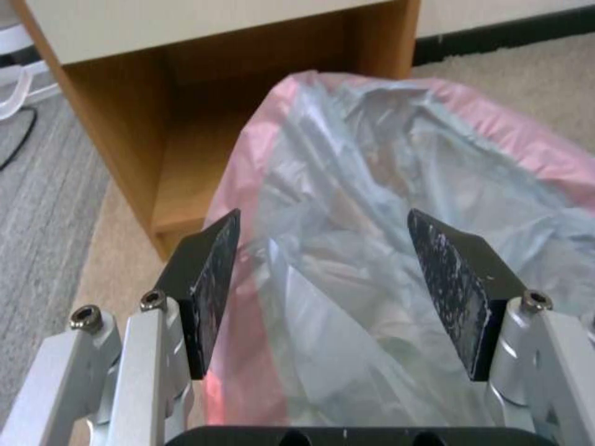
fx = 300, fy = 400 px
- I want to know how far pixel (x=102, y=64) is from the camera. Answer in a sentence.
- From the viewpoint of this photo, pixel (x=102, y=64) is 38.1 cm away.
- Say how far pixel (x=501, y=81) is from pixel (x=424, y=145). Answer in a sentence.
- As the crow flies, pixel (x=501, y=81) to pixel (x=424, y=145) is 66.0 cm.
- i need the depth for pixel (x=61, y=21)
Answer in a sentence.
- Pixel (x=61, y=21) is at a depth of 27.4 cm.
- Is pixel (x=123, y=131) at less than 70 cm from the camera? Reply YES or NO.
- YES
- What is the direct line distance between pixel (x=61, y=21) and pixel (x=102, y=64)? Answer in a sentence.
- Measured point to point, pixel (x=61, y=21) and pixel (x=102, y=64) are 11.3 cm apart.
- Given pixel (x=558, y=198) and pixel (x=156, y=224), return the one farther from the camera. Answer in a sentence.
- Comparing how far pixel (x=558, y=198) and pixel (x=156, y=224) are from the camera, the farther is pixel (x=156, y=224).
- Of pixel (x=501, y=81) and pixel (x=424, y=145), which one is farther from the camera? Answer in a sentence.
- As for pixel (x=424, y=145) and pixel (x=501, y=81), the farther away is pixel (x=501, y=81).
